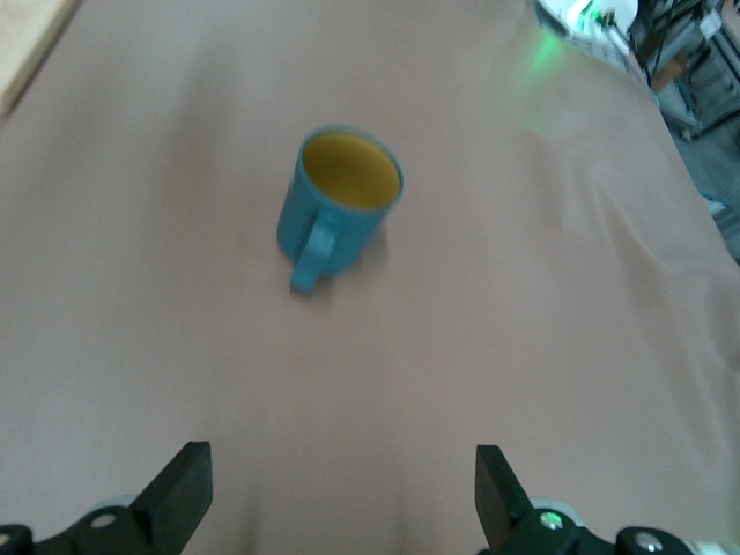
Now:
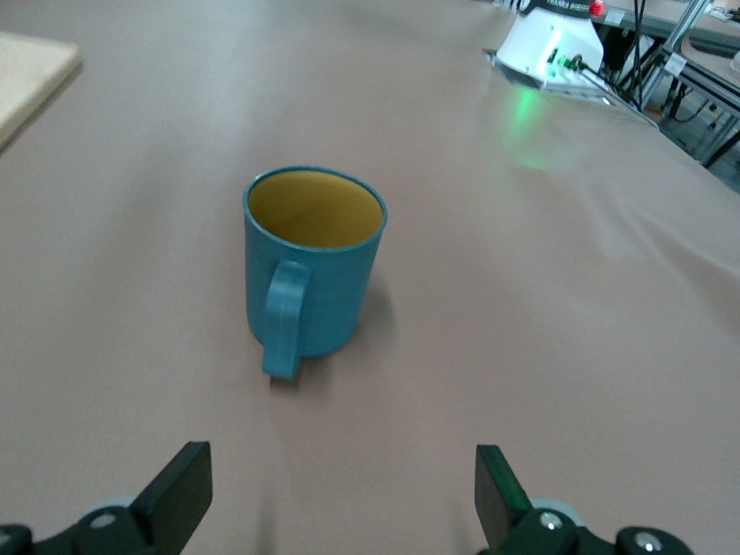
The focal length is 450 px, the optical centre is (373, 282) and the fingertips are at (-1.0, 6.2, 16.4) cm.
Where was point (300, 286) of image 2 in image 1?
[332, 235]
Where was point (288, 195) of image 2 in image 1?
[330, 151]
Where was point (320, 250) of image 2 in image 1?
[351, 210]
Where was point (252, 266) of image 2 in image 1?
[294, 201]
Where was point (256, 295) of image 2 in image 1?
[292, 223]
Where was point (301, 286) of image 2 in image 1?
[333, 235]
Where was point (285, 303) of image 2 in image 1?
[321, 246]
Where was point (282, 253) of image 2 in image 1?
[323, 205]
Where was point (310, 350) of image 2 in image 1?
[326, 271]
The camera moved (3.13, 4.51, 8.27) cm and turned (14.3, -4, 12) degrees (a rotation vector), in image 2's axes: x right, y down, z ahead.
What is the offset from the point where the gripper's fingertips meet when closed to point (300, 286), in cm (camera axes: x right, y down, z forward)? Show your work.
Match in image 1: (332, 235)
Lens distortion: small
Without the rotation = (332, 235) rotated by (-14.3, 4, -12) degrees = (366, 353)
Parallax in y = 353 − 286 = 67 px
Pixels from centre = 353 − 282 = 71 px
Depth = (focal length × move down − pixels from centre × move ahead) / parallax = (450 × 4.51 − 71 × 8.27) / 67 = (2029.5 − 587.17) / 67 = 1442.33 / 67 = 21.5 cm
Right of the camera = (x − centre x) × depth / focal length = (300 − 373) × 21.5 / 450 = -3.5 cm
Down from the camera = (y − centre y) × depth / focal length = (286 − 282) × 21.5 / 450 = 0.2 cm
From the fingertips = (right, down, depth) − fingertips = (-3.5, 0.2, 21.5) − (-1.0, 6.2, 16.4) = (-2.5, -6.0, 5.1) cm
Between the fingers? no
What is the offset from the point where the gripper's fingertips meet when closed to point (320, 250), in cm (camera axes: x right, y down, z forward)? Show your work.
Match in image 1: (351, 210)
Lens distortion: small
Without the rotation = (351, 210) rotated by (-14.3, 4, -12) degrees = (380, 325)
Parallax in y = 325 − 250 = 75 px
Pixels from centre = 325 − 282 = 43 px
Depth = (focal length × move down − pixels from centre × move ahead) / parallax = (450 × 4.51 − 43 × 8.27) / 75 = (2029.5 − 355.61) / 75 = 1673.89 / 75 = 22.3 cm
Right of the camera = (x − centre x) × depth / focal length = (320 − 373) × 22.3 / 450 = -2.6 cm
Down from the camera = (y − centre y) × depth / focal length = (250 − 282) × 22.3 / 450 = -1.6 cm
From the fingertips = (right, down, depth) − fingertips = (-2.6, -1.6, 22.3) − (-1.0, 6.2, 16.4) = (-1.6, -7.8, 5.9) cm
Between the fingers? no
